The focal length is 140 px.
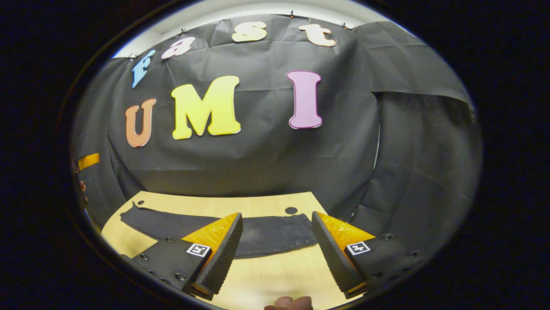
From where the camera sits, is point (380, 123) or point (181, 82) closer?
point (181, 82)

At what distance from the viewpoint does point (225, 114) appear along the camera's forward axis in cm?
50.1

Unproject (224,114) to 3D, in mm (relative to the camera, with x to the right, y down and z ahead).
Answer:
(-206, -198, 500)

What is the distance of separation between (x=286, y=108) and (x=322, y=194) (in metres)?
0.534

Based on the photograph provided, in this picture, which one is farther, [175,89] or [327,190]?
[327,190]

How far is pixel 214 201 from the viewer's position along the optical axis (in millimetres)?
556

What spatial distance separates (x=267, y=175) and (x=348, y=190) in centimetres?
48.7

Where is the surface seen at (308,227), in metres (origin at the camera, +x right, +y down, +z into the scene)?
(0.109, 0.257, 0.391)

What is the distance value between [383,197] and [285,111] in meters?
0.792

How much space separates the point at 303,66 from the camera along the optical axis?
47.9cm

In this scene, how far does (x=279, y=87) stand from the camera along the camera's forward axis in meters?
0.502

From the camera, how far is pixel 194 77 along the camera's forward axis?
436 millimetres

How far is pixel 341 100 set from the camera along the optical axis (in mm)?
545

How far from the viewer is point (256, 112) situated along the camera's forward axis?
1.697ft

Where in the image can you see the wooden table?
(275, 271)

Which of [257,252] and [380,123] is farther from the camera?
[380,123]

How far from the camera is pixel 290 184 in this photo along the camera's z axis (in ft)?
2.154

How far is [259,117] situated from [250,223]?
1.482 ft

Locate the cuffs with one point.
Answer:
[131, 215]
